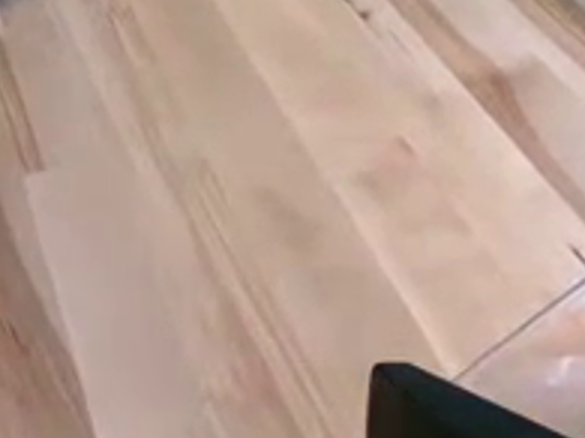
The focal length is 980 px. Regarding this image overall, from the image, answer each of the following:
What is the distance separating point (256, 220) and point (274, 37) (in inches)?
5.57

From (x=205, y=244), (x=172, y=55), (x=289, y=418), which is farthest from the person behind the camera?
(x=172, y=55)

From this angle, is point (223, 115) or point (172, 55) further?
point (172, 55)

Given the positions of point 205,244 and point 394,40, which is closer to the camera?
point 205,244

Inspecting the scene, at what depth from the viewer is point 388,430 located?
4.08 inches

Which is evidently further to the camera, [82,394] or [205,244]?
[205,244]

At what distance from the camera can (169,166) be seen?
467 millimetres

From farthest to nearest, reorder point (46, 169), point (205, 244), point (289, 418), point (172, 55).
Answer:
1. point (172, 55)
2. point (46, 169)
3. point (205, 244)
4. point (289, 418)

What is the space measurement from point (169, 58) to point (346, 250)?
0.169m

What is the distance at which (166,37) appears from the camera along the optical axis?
543mm

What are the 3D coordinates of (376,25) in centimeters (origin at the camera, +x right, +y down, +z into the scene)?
(4.3, -10.5, 54.7)

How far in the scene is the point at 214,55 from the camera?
53.1 centimetres

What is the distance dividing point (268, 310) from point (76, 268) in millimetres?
87

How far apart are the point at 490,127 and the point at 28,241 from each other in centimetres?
22.4

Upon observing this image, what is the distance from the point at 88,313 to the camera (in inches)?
15.80

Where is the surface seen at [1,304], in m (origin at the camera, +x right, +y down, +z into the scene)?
(-0.125, 0.037, 0.405)

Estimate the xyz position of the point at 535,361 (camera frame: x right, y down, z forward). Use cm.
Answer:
(8.8, 5.4, 38.7)

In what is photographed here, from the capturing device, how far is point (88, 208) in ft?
1.467

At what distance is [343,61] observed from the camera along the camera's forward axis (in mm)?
524

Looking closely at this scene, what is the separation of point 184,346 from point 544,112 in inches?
8.49

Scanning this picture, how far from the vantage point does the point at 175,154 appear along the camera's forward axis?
473 millimetres

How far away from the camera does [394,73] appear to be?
517mm

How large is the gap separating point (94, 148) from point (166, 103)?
0.157 feet
